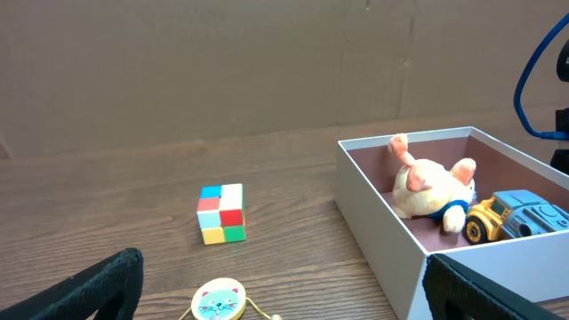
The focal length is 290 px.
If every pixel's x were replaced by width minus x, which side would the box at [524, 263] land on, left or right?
Left.
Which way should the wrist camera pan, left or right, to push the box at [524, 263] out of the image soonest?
Left.
